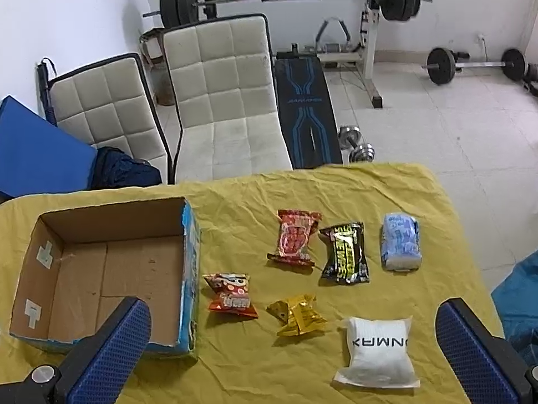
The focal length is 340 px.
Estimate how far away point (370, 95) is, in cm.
208.7
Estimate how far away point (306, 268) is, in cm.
58.8
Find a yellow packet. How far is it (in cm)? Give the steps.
Pixel: (299, 314)
Edge pixels: (293, 297), (300, 336)
Size in pixels = √((300 − 293)² + (336 − 297)²) = 40 px
Actual size ≈ 6.0 cm
Depth = focal length × actual size ÷ size in pixels = 340 × 6.0 ÷ 40 = 51.0 cm
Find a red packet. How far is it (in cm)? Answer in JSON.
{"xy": [294, 236], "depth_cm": 60.4}
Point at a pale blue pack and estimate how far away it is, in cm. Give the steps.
Pixel: (401, 242)
Edge pixels: (401, 213), (401, 272)
Size in pixels = 272 − 213 = 59 px
Actual size ≈ 10.6 cm
Depth = focal length × actual size ÷ size in pixels = 340 × 10.6 ÷ 59 = 61.1 cm
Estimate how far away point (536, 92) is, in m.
2.16
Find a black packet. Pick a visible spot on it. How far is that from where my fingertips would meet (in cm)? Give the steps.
Where the fingertips would meet: pixel (294, 295), depth ≈ 12.9 cm
Black packet: pixel (344, 253), depth ≈ 59.1 cm
Ahead = object depth − fingertip depth = 59.1 − 12.9 = 46.2 cm
Right of the fingertips ≈ 9.2 cm
Down from the fingertips ≈ 5.4 cm
Straight-line distance = √(ahead² + right² + down²) = √(46.2² + 9.2² + 5.4²) = 47.4 cm
